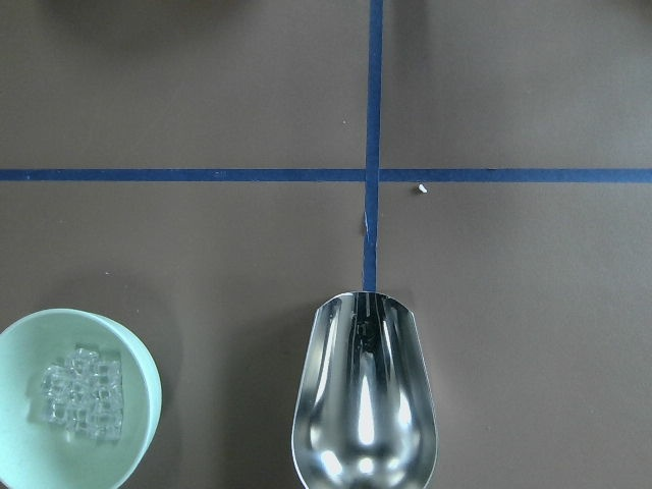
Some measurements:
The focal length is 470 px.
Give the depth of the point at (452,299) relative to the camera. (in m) 0.351
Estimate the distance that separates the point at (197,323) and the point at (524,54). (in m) 0.324
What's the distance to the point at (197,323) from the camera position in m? 0.373
